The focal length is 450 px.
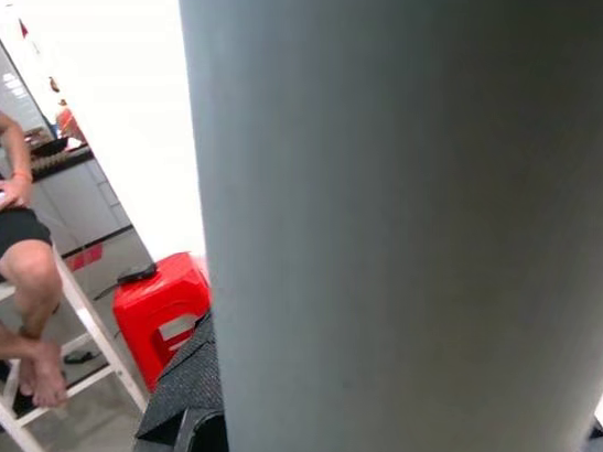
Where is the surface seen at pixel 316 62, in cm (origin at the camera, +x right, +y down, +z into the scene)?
(0.1, -1.5, 4.1)

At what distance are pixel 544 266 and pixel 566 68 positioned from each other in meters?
0.018

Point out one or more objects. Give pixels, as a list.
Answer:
- red container (158, 302)

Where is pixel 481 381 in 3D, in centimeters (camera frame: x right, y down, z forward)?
(2.0, 1.7, 4.9)

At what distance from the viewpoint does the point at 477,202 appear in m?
0.042

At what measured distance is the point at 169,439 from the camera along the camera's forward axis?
66 mm

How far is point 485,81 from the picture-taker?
0.125ft

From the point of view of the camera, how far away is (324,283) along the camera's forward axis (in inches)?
1.88

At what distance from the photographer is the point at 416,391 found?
0.051 meters

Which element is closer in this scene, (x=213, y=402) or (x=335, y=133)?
(x=335, y=133)

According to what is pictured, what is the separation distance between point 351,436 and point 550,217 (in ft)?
0.115

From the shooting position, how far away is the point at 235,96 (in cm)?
4.6

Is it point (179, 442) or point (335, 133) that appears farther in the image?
point (179, 442)

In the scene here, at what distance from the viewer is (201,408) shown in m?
0.067

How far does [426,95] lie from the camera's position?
0.039m

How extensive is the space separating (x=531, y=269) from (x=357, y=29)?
0.028 metres

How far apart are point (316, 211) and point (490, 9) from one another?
0.023m
